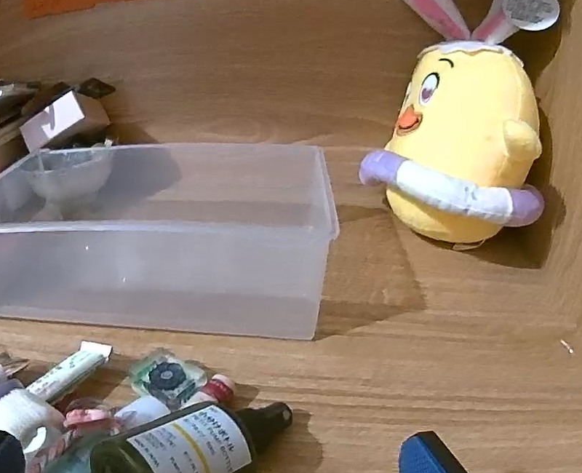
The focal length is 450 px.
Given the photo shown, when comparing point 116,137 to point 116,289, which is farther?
point 116,137

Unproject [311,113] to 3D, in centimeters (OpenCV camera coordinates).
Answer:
(2.4, -13.1, 46.8)

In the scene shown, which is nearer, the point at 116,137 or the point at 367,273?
the point at 367,273

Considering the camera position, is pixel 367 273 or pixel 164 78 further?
pixel 164 78

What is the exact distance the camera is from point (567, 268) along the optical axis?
31.9 cm

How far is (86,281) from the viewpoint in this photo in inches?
9.70

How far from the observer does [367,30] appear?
0.425m

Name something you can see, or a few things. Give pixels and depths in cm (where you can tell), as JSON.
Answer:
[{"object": "dark bottle", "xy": [182, 469], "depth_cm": 13.3}, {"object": "clear plastic bin", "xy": [144, 258]}, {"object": "yellow plush chick", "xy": [465, 156], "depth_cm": 31.7}]

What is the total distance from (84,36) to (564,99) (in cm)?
47.4

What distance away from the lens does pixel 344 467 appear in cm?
18.5

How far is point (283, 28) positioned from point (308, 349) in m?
0.328

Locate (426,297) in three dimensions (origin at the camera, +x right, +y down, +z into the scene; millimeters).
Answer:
(99, 41, 314)

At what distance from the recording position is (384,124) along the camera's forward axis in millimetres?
469

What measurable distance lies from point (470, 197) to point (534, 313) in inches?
3.96

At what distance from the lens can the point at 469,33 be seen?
36.9cm

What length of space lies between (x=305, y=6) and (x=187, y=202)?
236 mm

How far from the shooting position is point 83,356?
21.5cm

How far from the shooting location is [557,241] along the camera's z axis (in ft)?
1.110
